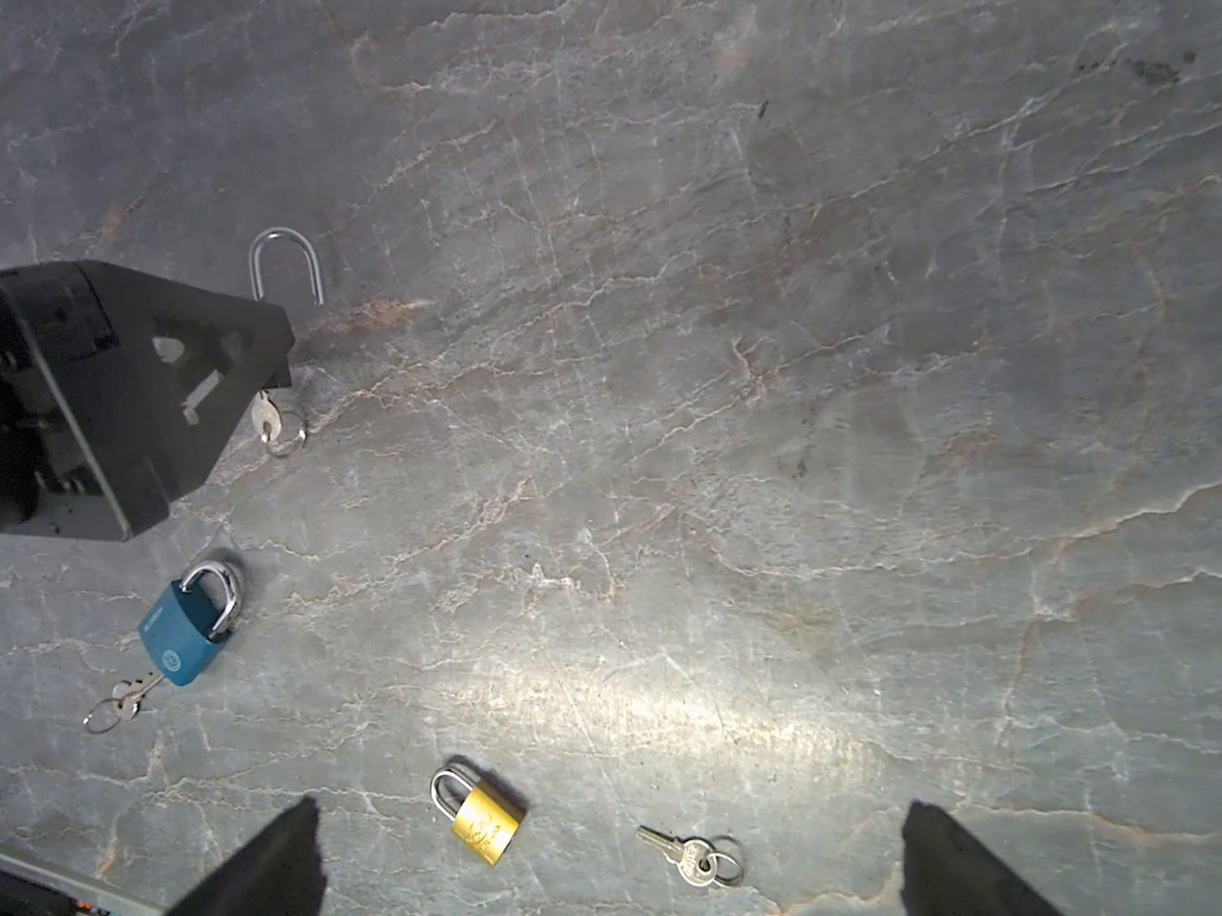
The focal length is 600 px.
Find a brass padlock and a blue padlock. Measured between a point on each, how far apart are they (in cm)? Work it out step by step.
Brass padlock: pixel (484, 823), depth ≈ 25.1 cm
Blue padlock: pixel (184, 629), depth ≈ 28.9 cm
Difference in the image plane ≈ 16.6 cm
Depth difference = 28.9 − 25.1 = 3.8 cm
Straight-line distance = √(difference in the image plane² + depth difference²) = √(16.6² + 3.8²) = 17.0 cm
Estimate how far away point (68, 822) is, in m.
0.35
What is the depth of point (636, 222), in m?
0.22
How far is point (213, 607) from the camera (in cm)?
30.0
